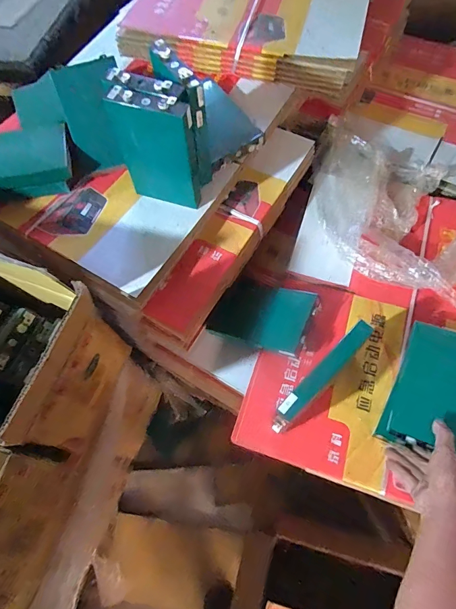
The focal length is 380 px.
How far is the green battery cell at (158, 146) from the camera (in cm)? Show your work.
Edge pixels: (113, 86), (196, 207)
Actual size ≈ 26.5 cm
Size in the image = √((196 - 113)² + (207 - 86)²) = 147 px
Depth = focal length × actual size / size in the image = 380 × 26.5 / 147 = 68.5 cm
